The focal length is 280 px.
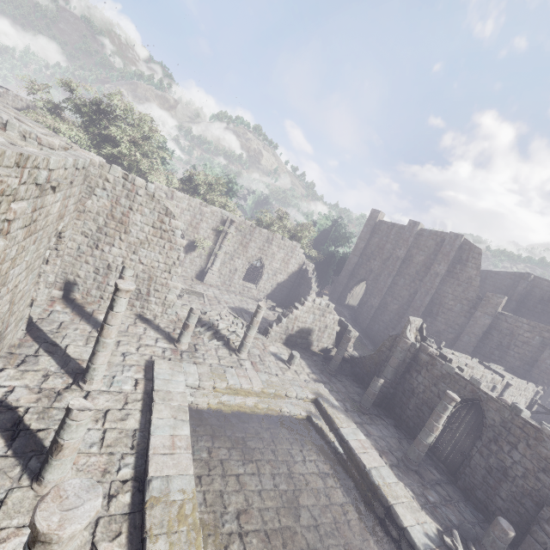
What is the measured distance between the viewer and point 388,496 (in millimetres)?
10078

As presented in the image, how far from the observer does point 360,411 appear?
15.7m

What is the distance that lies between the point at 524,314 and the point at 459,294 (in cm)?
1021

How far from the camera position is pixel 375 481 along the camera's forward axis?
1050cm

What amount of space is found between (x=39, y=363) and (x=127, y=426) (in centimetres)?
407

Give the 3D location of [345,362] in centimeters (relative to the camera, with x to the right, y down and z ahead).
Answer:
(540, 673, 2122)

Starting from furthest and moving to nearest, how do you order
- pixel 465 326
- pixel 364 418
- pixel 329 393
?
pixel 465 326
pixel 329 393
pixel 364 418

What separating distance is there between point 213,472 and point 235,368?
5.83m

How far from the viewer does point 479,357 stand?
23547 mm

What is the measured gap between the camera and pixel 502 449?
12.2 m

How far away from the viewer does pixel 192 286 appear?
22.0 m

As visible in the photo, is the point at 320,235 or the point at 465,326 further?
the point at 320,235

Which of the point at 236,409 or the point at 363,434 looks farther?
the point at 363,434

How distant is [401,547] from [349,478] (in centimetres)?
240

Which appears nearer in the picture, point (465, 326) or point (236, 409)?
point (236, 409)

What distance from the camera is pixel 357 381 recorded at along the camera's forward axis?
1962 centimetres

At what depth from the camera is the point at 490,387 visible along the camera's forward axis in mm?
17484

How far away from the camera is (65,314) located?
1270 cm

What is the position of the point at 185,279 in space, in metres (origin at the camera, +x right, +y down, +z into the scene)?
(-8.01, 0.42, 24.53)

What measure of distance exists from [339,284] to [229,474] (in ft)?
91.1

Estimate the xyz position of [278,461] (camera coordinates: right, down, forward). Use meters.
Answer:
(0.11, 6.95, 10.23)

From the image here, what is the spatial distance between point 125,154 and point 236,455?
22726 mm

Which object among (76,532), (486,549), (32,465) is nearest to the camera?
(76,532)
